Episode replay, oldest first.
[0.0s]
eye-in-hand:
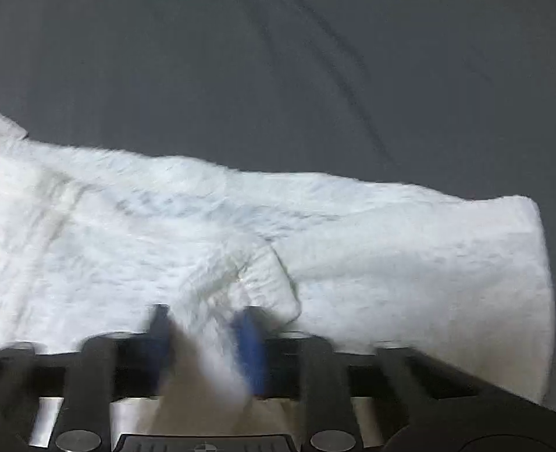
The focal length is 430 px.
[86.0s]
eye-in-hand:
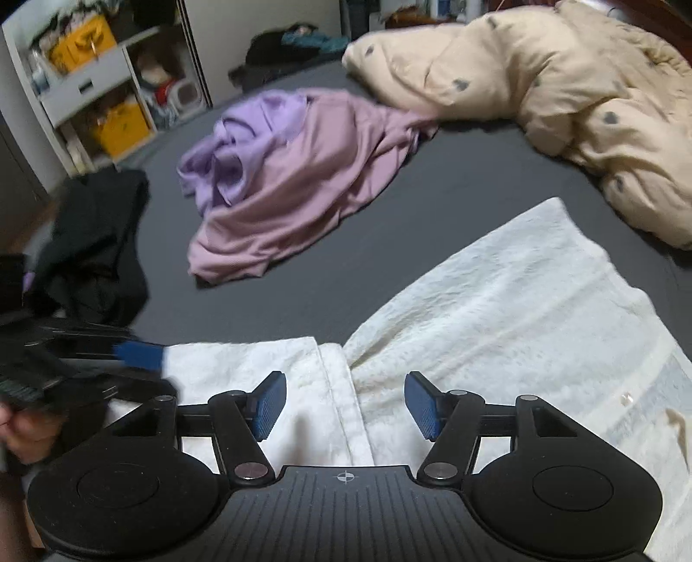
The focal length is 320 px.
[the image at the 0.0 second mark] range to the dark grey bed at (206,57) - 0.229 m
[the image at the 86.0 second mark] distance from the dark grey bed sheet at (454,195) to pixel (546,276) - 0.141 m
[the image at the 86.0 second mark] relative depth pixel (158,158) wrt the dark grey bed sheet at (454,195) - 0.115 m
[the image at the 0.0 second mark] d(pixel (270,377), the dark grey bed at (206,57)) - 0.190 m
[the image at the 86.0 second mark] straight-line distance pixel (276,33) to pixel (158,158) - 1.376 m
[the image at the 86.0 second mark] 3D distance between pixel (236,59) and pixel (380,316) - 1.838 m
